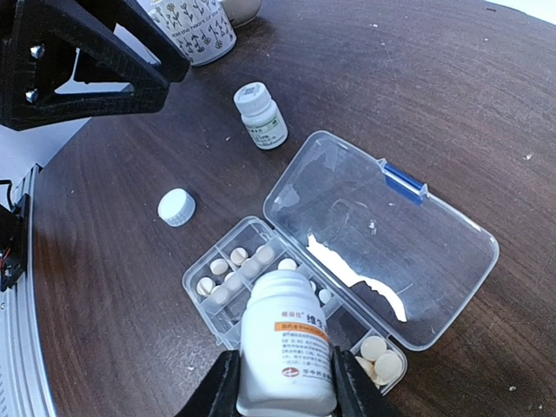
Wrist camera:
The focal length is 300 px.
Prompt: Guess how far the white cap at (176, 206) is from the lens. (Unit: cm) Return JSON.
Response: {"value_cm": 22.1}

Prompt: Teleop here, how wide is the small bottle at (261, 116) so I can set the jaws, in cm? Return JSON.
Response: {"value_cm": 2.8}

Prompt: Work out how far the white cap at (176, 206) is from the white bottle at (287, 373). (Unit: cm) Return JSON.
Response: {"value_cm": 17.5}

